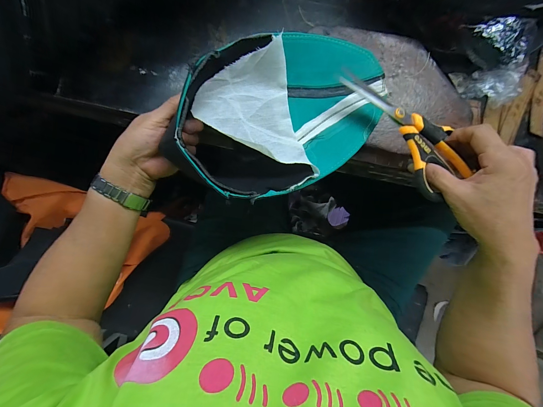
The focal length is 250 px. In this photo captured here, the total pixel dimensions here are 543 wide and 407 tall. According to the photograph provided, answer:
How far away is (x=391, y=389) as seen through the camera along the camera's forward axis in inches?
6.87

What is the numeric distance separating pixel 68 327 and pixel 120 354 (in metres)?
0.100

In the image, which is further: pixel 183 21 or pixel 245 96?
pixel 183 21

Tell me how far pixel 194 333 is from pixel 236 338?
33mm

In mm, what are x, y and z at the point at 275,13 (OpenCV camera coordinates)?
(6, -268, 348)

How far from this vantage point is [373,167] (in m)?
0.353

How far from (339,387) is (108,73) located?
0.437 metres

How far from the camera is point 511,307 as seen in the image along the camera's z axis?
0.834 feet

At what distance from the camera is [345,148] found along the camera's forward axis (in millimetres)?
306

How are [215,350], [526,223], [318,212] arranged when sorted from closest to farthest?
[215,350] < [526,223] < [318,212]

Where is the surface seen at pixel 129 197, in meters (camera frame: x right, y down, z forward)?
(-0.167, -0.007, 0.289)

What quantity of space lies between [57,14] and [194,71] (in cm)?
16.6

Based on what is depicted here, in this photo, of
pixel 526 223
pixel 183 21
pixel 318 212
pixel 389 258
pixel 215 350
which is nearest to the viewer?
pixel 215 350

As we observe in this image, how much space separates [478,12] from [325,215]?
2.653ft

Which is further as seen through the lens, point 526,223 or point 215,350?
point 526,223

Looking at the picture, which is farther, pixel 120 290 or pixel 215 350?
pixel 120 290

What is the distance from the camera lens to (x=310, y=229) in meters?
1.066

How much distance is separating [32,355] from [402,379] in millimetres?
295

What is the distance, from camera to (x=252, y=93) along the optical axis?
0.295 metres

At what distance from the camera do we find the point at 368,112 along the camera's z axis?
0.308 meters

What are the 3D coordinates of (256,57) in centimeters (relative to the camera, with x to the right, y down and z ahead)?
(-1.7, -16.5, 27.7)

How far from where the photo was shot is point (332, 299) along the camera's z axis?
0.816 feet

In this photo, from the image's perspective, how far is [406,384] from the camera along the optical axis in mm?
181
